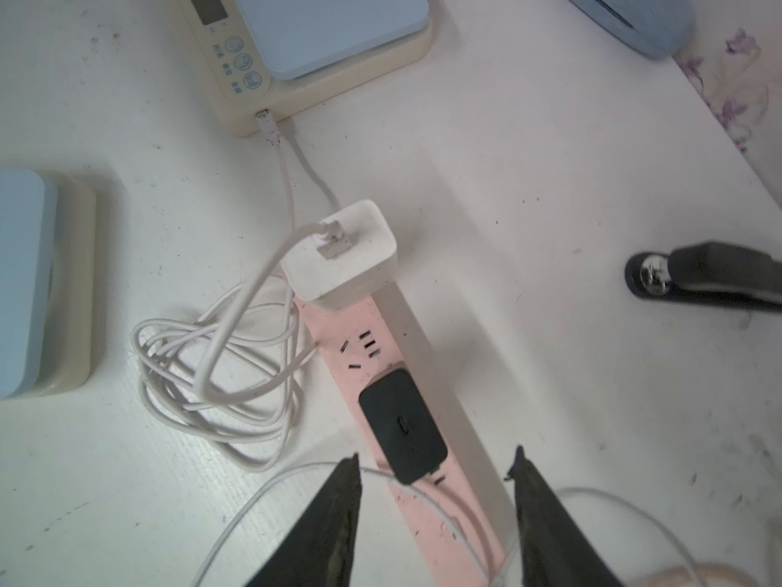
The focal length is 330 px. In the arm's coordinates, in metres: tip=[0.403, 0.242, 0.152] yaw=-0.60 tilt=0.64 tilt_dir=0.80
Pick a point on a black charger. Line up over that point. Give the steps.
Black charger: at (401, 421)
Spot straight below the gripper: (417, 427)
Error right in the image ~ -0.008 m
Error up in the image ~ 0.003 m
Image right, in the arm's axes = (cos(yaw), sin(yaw)) = (cos(-0.60), sin(-0.60)) = (0.825, -0.565)
Image up, in the arm's axes = (-sin(yaw), cos(yaw)) = (0.565, 0.825)
Move = error right * image right + error up * image up = -0.008 * (0.825, -0.565) + 0.003 * (0.565, 0.825) = (-0.005, 0.007) m
Goal = tip + move = (0.403, 0.242) + (-0.005, 0.007) = (0.398, 0.249) m
Distance to move = sqrt((-0.005)**2 + 0.007**2) = 0.009 m
Already lined up (within 0.02 m)? 0.009 < 0.02, so yes
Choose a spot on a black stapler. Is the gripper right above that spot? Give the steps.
Black stapler: at (730, 280)
Spot straight below the gripper: (417, 427)
Error right in the image ~ 0.204 m
Error up in the image ~ 0.079 m
Image right, in the arm's axes = (cos(yaw), sin(yaw)) = (cos(-0.60), sin(-0.60)) = (0.825, -0.565)
Image up, in the arm's axes = (-sin(yaw), cos(yaw)) = (0.565, 0.825)
Move = error right * image right + error up * image up = 0.204 * (0.825, -0.565) + 0.079 * (0.565, 0.825) = (0.213, -0.050) m
Goal = tip + move = (0.403, 0.242) + (0.213, -0.050) = (0.616, 0.192) m
Distance to move = sqrt(0.213**2 + (-0.050)**2) = 0.219 m
Lined up (within 0.02 m)? 0.219 >= 0.02, so no
